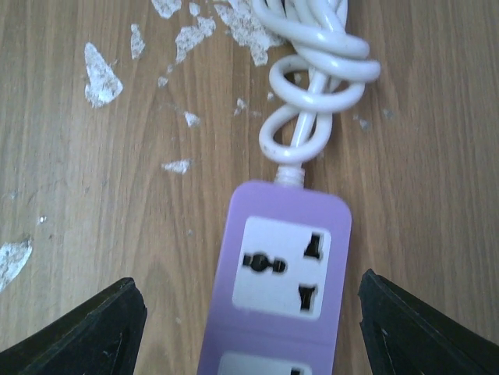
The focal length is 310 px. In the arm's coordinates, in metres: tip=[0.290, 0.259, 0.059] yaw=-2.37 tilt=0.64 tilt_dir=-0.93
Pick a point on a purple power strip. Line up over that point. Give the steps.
Purple power strip: at (284, 269)
Where the gripper would land: (247, 286)
Offset right in the image ≈ 0.014 m
Offset up in the image ≈ 0.006 m
Image right, in the arm's axes = (cos(yaw), sin(yaw)) = (cos(-2.37), sin(-2.37)) = (-0.717, -0.697)
Image up, in the arm's axes = (-sin(yaw), cos(yaw)) = (0.697, -0.717)
Move = offset right × image right + offset up × image up = 0.014 × (-0.717, -0.697) + 0.006 × (0.697, -0.717) = (-0.006, -0.014) m
Goal = tip + move = (0.290, 0.259) + (-0.006, -0.014) = (0.284, 0.245) m
Length of the move = √((-0.006)² + (-0.014)²) = 0.015 m
Lined up before the move (within 0.02 m)? 0.015 < 0.02, so yes
